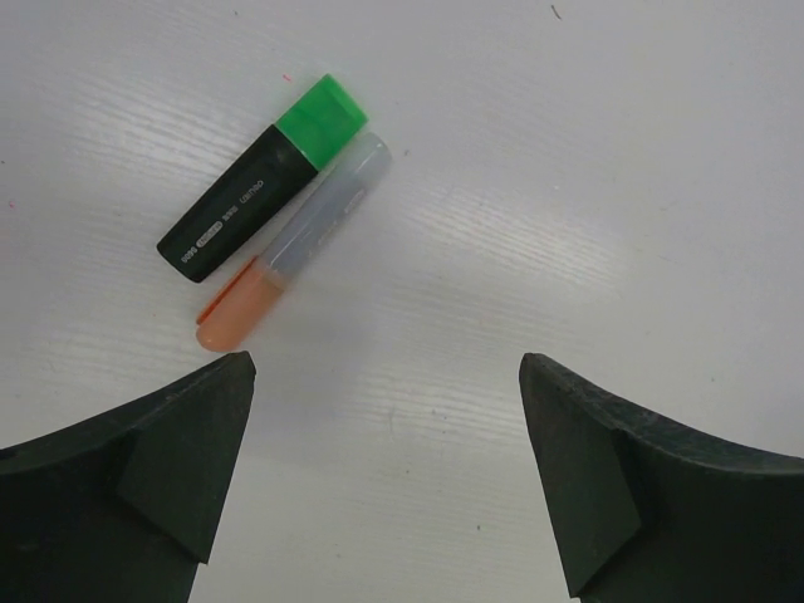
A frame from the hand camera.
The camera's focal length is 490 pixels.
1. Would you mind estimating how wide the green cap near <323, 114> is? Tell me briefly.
About 31 mm.
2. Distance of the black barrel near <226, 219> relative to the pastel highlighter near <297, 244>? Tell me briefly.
approx 31 mm
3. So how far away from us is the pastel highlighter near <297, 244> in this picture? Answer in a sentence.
It's 211 mm away.
